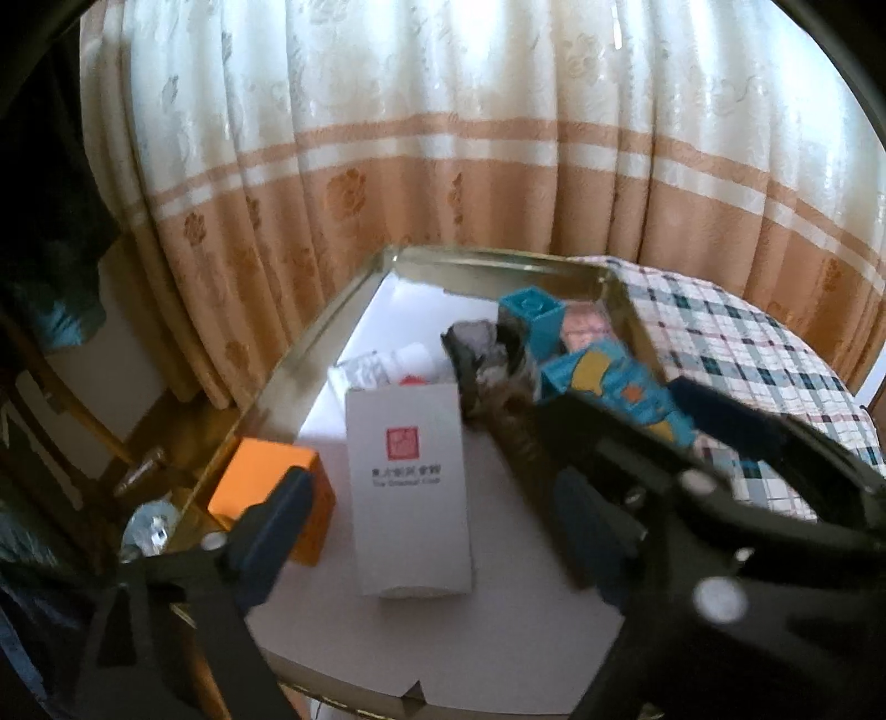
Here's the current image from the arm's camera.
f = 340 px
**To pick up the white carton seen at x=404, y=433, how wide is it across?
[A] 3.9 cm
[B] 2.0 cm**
[A] 3.9 cm

